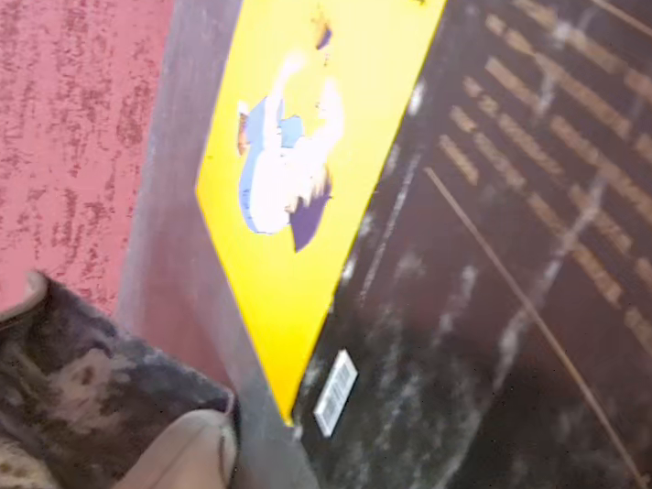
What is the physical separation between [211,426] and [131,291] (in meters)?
0.262

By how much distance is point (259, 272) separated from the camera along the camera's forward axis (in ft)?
0.854

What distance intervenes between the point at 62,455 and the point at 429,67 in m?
0.247

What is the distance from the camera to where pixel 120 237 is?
60.9 centimetres

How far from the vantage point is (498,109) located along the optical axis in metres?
0.136

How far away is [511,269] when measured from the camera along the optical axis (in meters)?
0.127

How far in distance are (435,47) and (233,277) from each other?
0.153m

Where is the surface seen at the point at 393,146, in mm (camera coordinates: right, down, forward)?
(21, -26, 177)

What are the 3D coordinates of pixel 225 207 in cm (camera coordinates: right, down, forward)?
(-4.0, -1.5, 30.0)

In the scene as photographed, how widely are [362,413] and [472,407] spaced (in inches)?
2.02

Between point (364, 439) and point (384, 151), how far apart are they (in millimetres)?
77

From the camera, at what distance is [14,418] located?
0.309 meters

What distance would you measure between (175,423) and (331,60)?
0.185m

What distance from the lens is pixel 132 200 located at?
1.948ft

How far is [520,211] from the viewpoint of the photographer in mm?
126

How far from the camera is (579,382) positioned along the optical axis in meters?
0.107

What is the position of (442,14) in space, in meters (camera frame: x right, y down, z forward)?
(0.032, -0.057, 0.160)

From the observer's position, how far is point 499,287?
13.0cm
